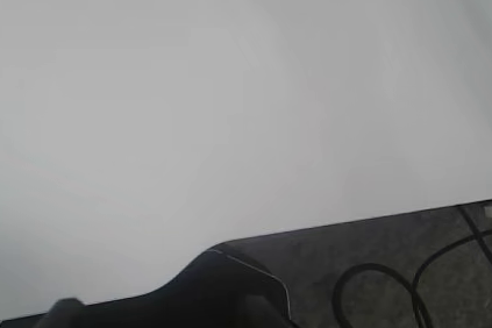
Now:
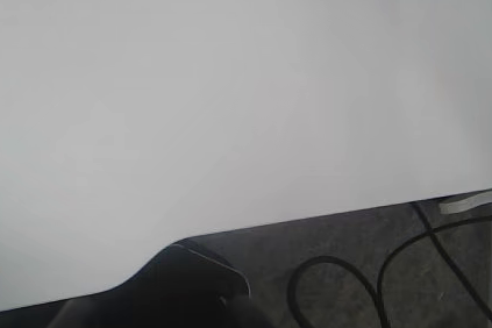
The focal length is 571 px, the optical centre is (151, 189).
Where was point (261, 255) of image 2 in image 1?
[298, 259]
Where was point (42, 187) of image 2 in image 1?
[80, 193]
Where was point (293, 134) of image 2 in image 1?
[331, 138]
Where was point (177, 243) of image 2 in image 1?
[214, 248]
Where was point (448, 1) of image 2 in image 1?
out of view
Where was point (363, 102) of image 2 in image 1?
[403, 105]
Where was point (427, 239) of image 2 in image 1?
[473, 243]
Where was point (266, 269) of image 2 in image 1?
[304, 274]
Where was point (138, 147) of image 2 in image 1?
[174, 152]
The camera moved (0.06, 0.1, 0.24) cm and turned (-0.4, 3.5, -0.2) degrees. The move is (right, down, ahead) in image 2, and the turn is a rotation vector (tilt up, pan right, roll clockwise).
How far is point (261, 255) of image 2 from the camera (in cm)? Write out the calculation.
In image 1: (298, 259)
Lens distortion: small
With the camera's turn undone = (298, 259) rotated by (0.4, -3.5, 0.2) degrees = (261, 254)
Disparity in y = 254 - 255 = -1 px, too small to triangulate
Estimated depth ≈ 157.3 cm
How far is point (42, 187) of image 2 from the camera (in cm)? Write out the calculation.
In image 1: (80, 193)
Lens distortion: small
With the camera's turn undone = (80, 193) rotated by (0.4, -3.5, 0.2) degrees = (44, 189)
Disparity in x = 44 - 42 = 2 px, too small to triangulate
Estimated depth ≈ 34.0 cm
